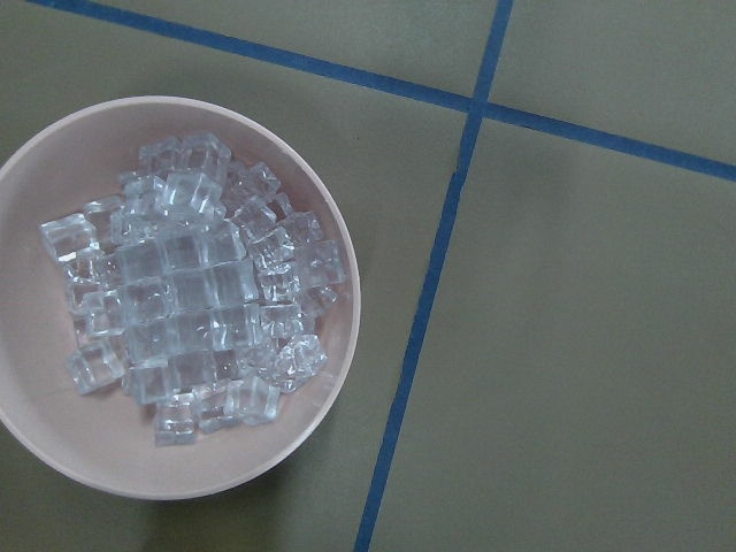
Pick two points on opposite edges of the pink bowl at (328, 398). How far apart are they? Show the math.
True span ≈ 19.9 cm
Edge pixels: (180, 98), (180, 498)
Apparent span = 498 - 98 = 400 px
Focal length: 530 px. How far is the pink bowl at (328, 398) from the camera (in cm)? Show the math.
Distance from the camera = focal length * true span / apparent span = 530 * 19.9 / 400 = 26.4 cm
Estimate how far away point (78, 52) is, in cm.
35.3
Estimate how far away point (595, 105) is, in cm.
35.1
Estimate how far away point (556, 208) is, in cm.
35.4
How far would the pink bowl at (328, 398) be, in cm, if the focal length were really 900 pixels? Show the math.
Distance from the camera = focal length * true span / apparent span = 900 * 19.9 / 400 = 44.8 cm
